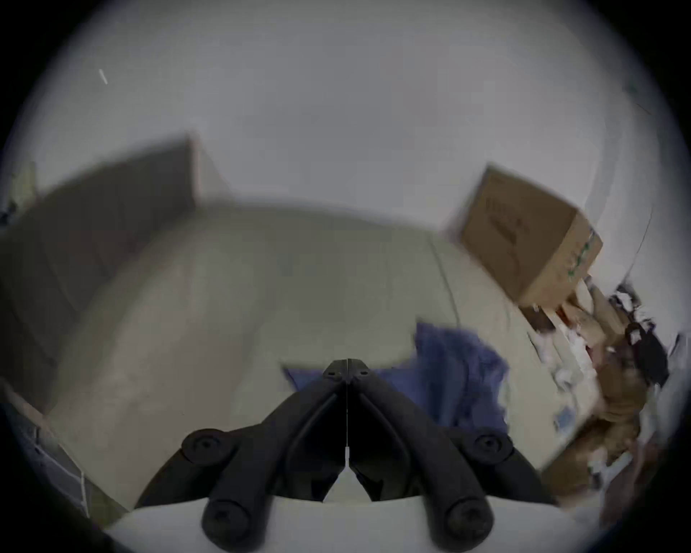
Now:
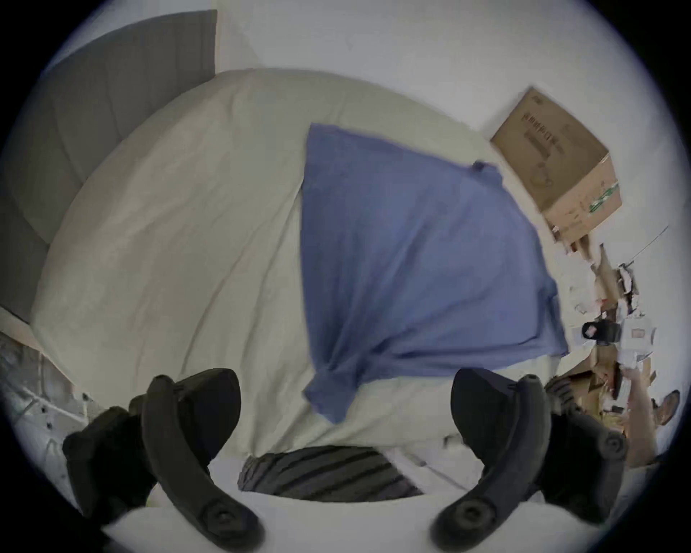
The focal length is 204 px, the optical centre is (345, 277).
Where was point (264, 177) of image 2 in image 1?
[210, 381]
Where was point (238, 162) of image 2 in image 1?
[191, 361]
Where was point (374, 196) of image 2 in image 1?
hidden
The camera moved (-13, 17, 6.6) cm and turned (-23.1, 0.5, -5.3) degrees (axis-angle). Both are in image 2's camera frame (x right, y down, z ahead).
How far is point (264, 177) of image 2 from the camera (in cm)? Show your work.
In image 1: (210, 381)
Lens distortion: too large to triangulate
Estimated depth ≈ 23.9 cm
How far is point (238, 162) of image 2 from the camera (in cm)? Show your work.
In image 1: (191, 361)
Lens distortion: too large to triangulate
Estimated depth ≈ 24.0 cm
